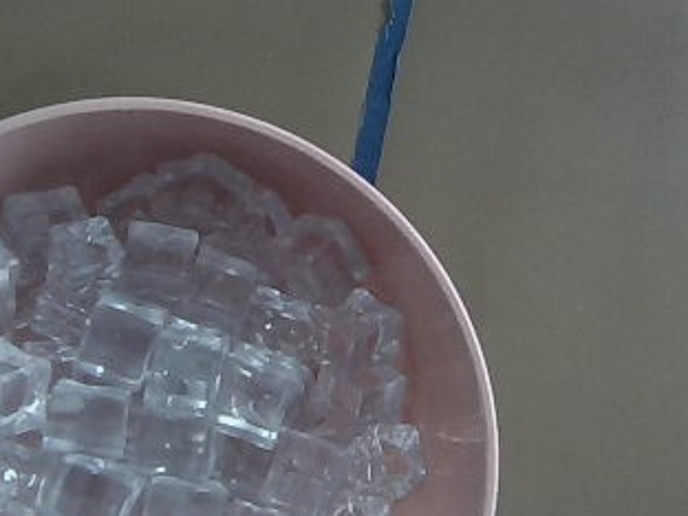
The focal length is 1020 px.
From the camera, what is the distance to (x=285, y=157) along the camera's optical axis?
297mm

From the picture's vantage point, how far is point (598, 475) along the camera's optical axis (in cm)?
38.5

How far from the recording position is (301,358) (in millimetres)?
336

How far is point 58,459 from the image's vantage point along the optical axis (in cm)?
32.5

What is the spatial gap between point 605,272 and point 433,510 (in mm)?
116

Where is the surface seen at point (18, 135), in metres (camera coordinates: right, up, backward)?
(-0.092, 0.035, -0.288)

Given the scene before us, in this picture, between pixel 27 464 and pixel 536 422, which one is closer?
pixel 27 464

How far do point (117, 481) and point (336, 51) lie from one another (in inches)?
6.73

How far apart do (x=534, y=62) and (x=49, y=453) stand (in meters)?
0.219

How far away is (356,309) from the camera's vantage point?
1.110 feet

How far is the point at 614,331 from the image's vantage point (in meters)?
0.384

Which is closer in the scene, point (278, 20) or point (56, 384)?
point (56, 384)

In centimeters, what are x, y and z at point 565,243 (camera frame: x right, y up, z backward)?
(8.3, 0.5, -38.2)

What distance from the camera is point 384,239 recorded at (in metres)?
0.307

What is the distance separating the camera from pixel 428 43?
1.243 ft

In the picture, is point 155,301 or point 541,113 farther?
point 541,113

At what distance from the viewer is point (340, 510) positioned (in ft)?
1.119

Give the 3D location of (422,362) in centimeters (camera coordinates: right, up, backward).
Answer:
(2.6, -3.4, -33.5)

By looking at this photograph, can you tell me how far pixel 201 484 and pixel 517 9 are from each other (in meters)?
0.205

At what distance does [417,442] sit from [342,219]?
0.261 ft

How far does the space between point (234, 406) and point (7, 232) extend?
92mm
